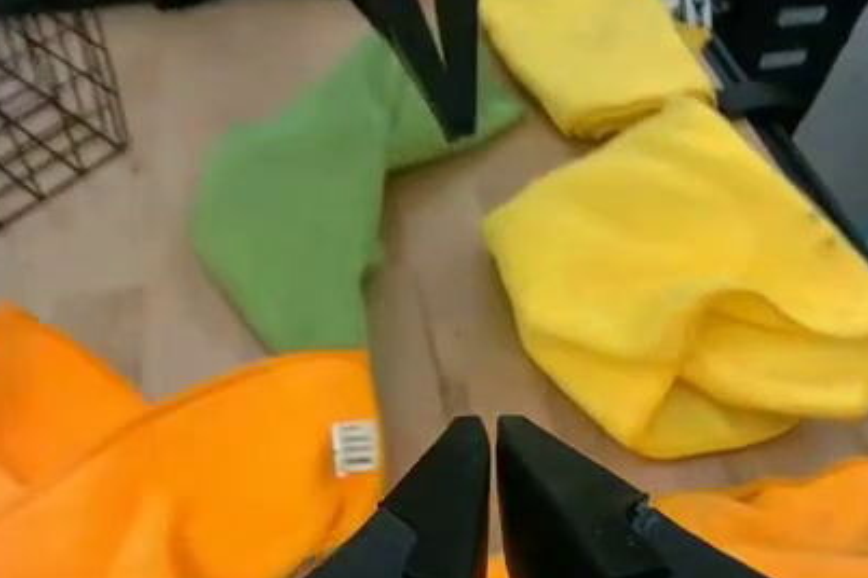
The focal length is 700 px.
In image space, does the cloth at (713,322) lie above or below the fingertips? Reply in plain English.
In the photo, the cloth at (713,322) is above the fingertips.
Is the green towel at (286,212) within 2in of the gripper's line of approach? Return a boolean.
false
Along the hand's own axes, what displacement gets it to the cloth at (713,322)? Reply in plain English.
In the end effector's own frame, reaching the cloth at (713,322) takes a move of 4.5in right, 1.6in down and 7.4in forward.
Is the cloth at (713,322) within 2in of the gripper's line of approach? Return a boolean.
false
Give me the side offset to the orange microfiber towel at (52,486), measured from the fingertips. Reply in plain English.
Looks like 5.8in left.
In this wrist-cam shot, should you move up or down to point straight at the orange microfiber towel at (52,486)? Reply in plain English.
Go down to aim at the orange microfiber towel at (52,486).
